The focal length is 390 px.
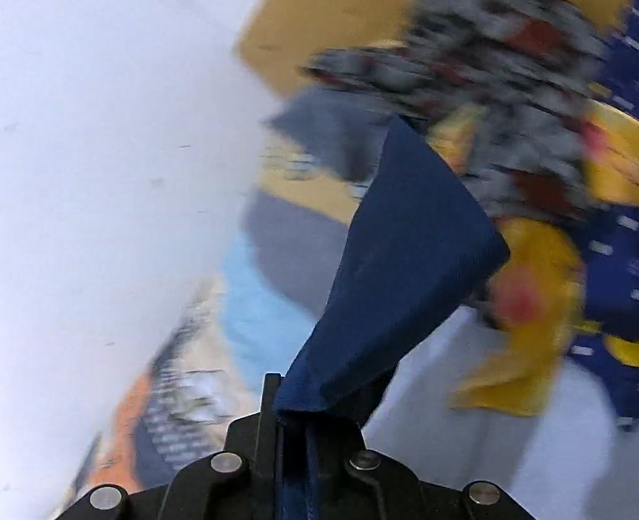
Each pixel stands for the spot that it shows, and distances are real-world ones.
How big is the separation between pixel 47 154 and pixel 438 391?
100.5 cm

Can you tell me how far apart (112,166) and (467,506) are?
1036 millimetres

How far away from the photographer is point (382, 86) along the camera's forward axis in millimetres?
415

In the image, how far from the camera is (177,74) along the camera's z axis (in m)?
0.919

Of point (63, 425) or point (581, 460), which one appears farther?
point (63, 425)

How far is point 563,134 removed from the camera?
268 mm

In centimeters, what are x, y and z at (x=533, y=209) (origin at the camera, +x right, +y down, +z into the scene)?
(17.0, -4.1, 27.7)

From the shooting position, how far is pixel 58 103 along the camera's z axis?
31.15 inches

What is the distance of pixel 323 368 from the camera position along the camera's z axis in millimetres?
86

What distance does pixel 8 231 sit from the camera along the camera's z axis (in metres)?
0.781

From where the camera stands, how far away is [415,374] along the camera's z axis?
0.405 metres

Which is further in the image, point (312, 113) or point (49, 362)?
point (49, 362)

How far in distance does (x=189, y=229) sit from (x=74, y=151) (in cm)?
38.0

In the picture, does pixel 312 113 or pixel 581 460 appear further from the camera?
pixel 312 113

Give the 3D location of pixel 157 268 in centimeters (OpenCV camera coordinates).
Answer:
(-42.7, 2.1, 97.8)

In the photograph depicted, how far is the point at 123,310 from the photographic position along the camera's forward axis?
95.0 cm

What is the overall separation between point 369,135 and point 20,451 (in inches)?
50.40

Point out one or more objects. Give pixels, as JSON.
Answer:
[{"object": "cuff", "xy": [398, 261]}]
